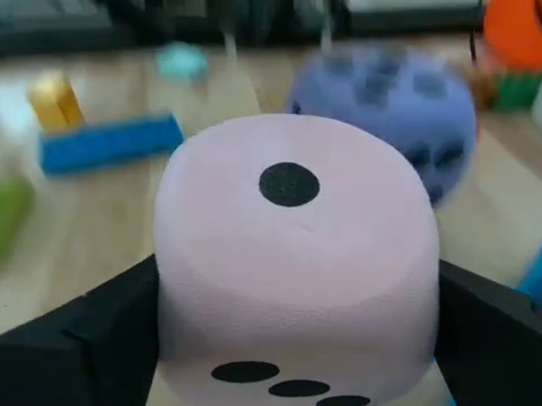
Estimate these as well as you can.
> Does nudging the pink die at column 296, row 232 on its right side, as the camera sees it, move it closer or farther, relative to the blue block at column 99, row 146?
closer
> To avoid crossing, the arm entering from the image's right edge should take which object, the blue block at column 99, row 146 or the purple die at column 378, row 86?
the purple die
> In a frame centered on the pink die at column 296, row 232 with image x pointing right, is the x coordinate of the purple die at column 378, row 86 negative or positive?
positive
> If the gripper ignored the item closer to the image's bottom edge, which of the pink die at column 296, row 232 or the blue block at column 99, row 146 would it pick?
the blue block
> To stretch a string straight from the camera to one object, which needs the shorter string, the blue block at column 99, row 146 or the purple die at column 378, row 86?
the purple die
